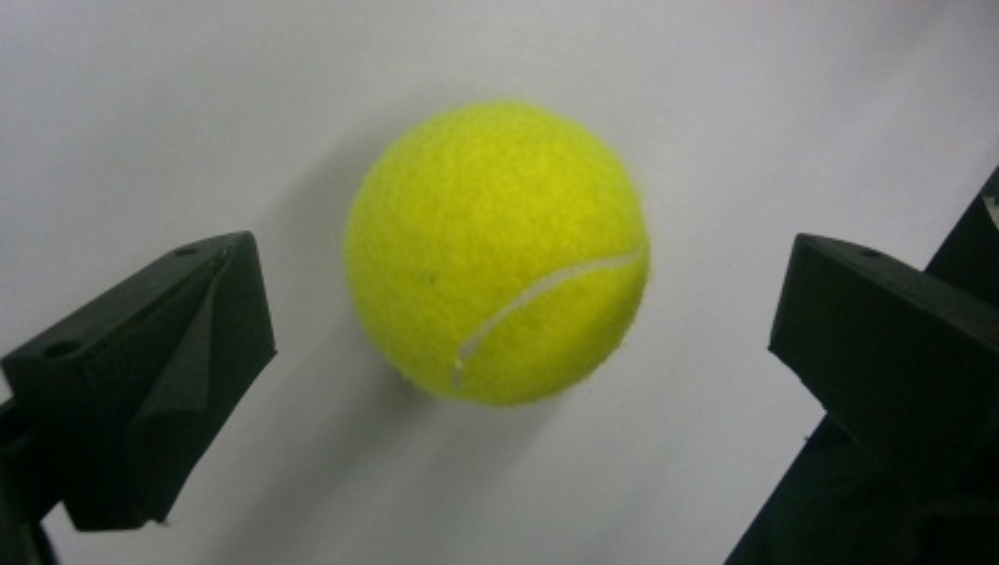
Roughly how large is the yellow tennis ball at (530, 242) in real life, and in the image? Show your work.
Physical size: about 5.9 cm
Endpoints: (354, 301), (640, 206)
Size in the image = sqrt((640 - 354)^2 + (301 - 206)^2) = 301 px
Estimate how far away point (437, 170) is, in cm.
9.2
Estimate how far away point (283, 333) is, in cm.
13.6
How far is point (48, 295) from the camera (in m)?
0.120
